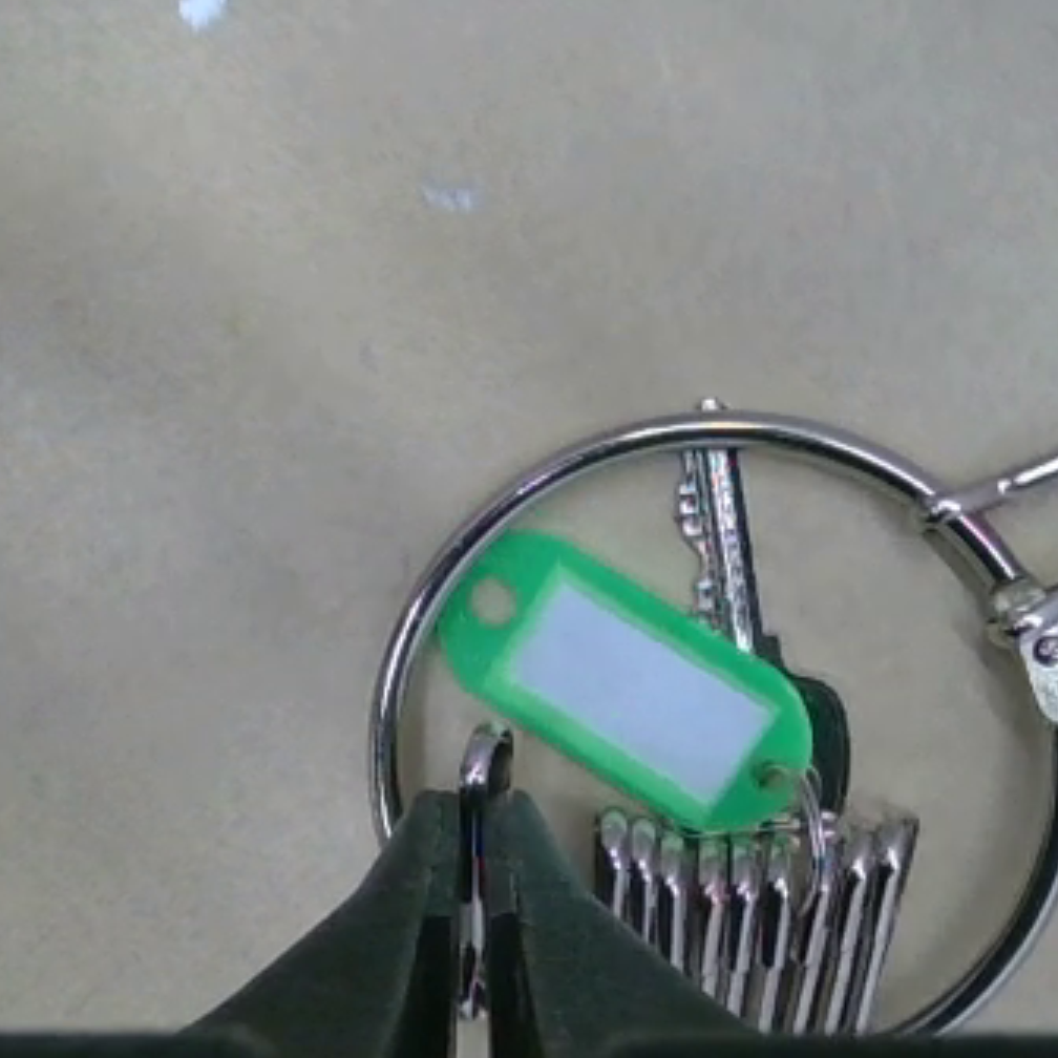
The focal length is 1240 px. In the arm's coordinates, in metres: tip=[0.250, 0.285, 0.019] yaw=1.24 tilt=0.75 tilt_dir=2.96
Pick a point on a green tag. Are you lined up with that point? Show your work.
Green tag: pixel (590, 659)
Going straight down, the gripper lands at: (481, 798)
Error right in the image ≈ 0.014 m
Error up in the image ≈ 0.018 m
Image right, in the arm's axes = (cos(yaw), sin(yaw)) = (cos(1.24), sin(1.24)) = (0.325, 0.946)
Image up, in the arm's axes = (-sin(yaw), cos(yaw)) = (-0.946, 0.325)
Move = error right × image right + error up × image up = 0.014 × (0.325, 0.946) + 0.018 × (-0.946, 0.325) = (-0.012, 0.019) m
Target = tip + move = (0.250, 0.285) + (-0.012, 0.019) = (0.238, 0.304) m
Length of the move = √((-0.012)² + 0.019²) = 0.022 m
Lined up (within 0.02 m)? 0.022 ≥ 0.02, so no
